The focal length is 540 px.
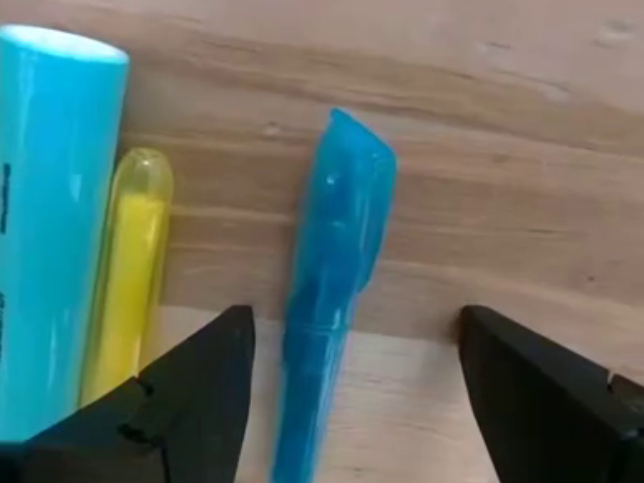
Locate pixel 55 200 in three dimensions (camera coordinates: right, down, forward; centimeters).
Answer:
(-3.9, -0.6, 7.8)

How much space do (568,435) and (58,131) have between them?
0.080 metres

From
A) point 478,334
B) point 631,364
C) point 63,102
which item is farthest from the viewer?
point 631,364

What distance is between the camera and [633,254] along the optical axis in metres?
0.106

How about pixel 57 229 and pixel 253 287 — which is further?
pixel 253 287

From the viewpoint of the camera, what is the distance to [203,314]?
105 millimetres

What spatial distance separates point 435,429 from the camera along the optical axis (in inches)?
4.76

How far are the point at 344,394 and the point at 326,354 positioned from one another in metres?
0.016

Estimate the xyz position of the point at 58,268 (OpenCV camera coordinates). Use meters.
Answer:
(-0.041, 0.004, 0.083)

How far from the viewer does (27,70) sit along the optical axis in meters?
0.071

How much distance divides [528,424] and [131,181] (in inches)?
2.83

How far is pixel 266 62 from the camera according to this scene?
8.7 centimetres

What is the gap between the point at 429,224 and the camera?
100 millimetres

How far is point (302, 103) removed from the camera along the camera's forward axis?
9.0 centimetres

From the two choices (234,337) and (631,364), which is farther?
(631,364)

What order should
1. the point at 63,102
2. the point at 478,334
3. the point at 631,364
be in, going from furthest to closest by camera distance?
the point at 631,364 → the point at 478,334 → the point at 63,102

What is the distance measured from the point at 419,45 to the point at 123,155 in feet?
0.173

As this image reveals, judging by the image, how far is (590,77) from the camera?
0.091 meters

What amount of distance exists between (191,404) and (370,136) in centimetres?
5.1

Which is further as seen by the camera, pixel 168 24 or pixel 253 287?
pixel 253 287

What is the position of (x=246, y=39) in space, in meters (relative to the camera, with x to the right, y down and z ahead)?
(-0.012, -0.032, 0.085)

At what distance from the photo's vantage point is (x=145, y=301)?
0.307 ft

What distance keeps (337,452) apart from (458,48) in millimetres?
88
